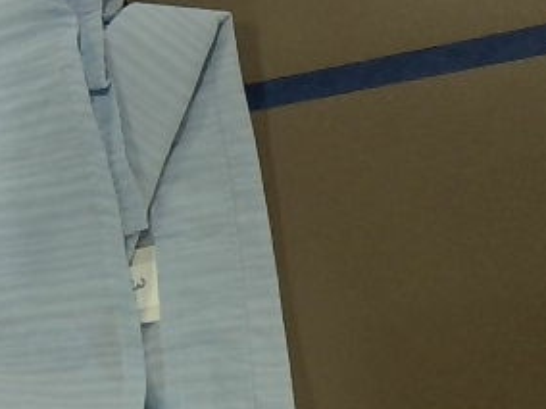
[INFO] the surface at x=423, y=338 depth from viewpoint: 0.28 meters
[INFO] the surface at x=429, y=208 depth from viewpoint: 0.28 meters
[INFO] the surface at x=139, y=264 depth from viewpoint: 0.31 meters
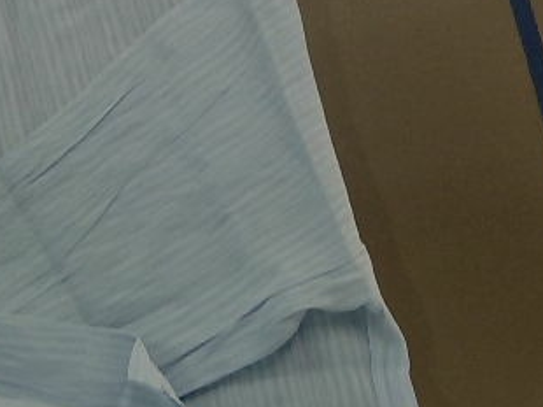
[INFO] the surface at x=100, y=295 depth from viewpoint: 0.39 meters
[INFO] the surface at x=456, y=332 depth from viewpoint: 0.40 meters
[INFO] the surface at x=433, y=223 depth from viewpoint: 0.41 meters
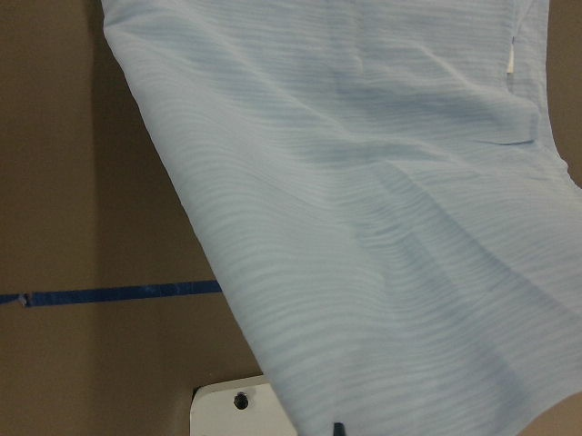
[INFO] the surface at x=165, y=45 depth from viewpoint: 0.27 meters
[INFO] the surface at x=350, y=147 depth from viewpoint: 0.33 meters
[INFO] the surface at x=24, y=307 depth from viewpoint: 0.28 meters
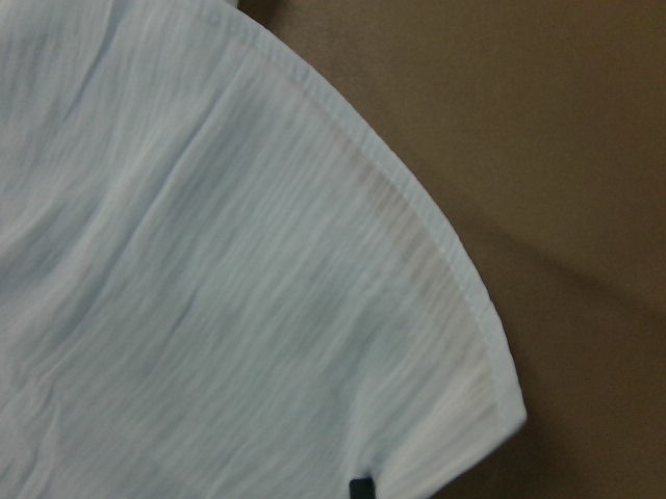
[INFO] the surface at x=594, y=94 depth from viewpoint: 0.15 meters
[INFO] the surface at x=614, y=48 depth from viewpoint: 0.15 meters
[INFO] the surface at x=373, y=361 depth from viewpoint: 0.16 meters
